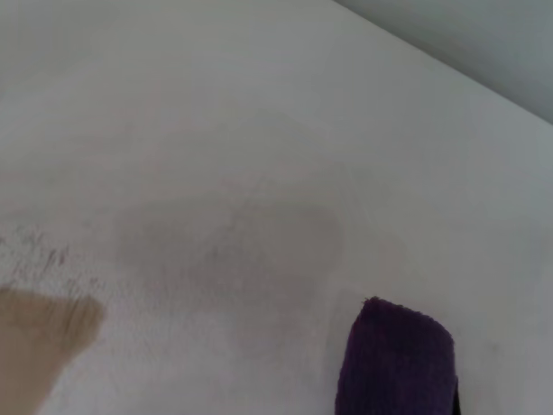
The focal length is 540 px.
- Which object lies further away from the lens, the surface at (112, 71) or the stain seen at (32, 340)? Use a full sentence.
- Measured from the camera, the farther of the surface at (112, 71) and the stain seen at (32, 340) is the surface at (112, 71).
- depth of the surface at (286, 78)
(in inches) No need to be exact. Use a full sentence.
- The camera sees the surface at (286, 78) at a depth of 13 inches.
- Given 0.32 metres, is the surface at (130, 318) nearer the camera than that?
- yes
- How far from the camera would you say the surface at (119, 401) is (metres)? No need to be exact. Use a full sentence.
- Looking through the camera, the surface at (119, 401) is about 0.22 metres away.
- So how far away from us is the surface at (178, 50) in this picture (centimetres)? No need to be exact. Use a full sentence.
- From the viewpoint of this photo, the surface at (178, 50) is 34 centimetres away.
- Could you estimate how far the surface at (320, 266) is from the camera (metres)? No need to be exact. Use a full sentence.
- Looking through the camera, the surface at (320, 266) is about 0.27 metres away.
